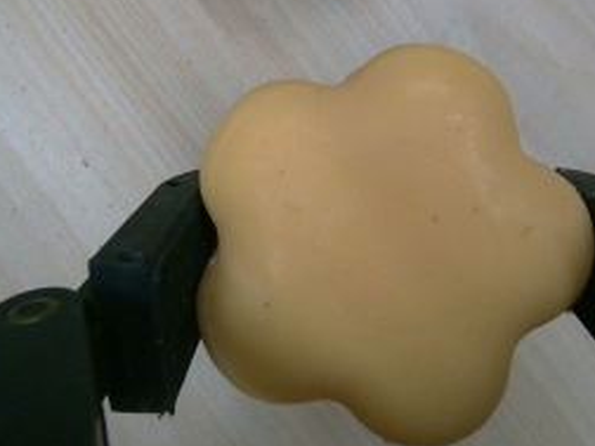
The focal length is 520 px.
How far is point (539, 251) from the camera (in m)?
0.073
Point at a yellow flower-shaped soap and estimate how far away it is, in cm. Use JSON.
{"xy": [404, 253], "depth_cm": 7.2}
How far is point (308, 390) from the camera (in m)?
0.074
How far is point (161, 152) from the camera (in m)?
0.150
